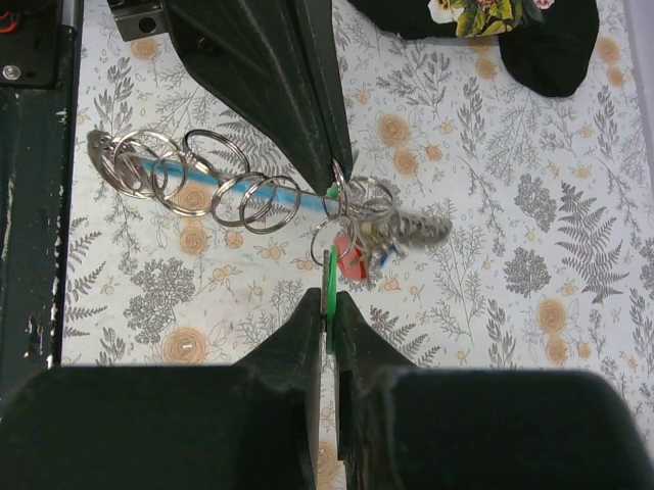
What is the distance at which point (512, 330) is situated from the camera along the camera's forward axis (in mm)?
458

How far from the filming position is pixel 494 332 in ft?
1.486

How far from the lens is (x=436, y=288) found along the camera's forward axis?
44.7 cm

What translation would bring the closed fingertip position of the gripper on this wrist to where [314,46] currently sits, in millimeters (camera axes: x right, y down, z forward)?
(-4, -76, -37)

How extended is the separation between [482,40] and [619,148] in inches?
9.30

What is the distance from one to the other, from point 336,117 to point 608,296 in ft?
1.695

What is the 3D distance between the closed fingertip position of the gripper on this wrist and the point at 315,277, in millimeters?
273

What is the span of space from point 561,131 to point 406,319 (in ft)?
1.078

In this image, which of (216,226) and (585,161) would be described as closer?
(216,226)

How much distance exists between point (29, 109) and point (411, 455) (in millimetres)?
491

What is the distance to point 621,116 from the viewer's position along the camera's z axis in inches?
21.35

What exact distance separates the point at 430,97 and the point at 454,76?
4.7 cm

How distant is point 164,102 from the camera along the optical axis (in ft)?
1.366

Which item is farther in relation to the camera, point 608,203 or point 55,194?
point 608,203

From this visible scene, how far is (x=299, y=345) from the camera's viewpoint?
0.091 m

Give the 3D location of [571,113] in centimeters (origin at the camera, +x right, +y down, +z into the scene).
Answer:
(32.0, -18.0, 52.5)

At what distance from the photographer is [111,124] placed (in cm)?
40.2

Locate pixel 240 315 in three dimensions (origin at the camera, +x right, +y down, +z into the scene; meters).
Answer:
(-0.090, 0.066, 0.399)

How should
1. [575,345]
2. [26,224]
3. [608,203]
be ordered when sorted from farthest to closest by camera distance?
[608,203], [575,345], [26,224]

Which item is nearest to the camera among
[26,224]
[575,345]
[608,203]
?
[26,224]

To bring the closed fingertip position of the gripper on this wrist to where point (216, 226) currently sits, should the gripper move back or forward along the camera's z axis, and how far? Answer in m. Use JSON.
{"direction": "forward", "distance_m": 0.258}

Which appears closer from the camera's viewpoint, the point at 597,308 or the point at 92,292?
the point at 92,292

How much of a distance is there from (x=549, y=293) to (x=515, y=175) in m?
0.149

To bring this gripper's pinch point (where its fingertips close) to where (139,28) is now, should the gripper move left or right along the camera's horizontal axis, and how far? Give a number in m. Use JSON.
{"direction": "left", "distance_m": 0.070}

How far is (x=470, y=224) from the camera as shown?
0.468 meters

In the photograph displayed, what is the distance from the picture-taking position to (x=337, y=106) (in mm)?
120

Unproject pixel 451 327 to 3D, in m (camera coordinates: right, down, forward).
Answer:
(0.134, 0.086, 0.443)
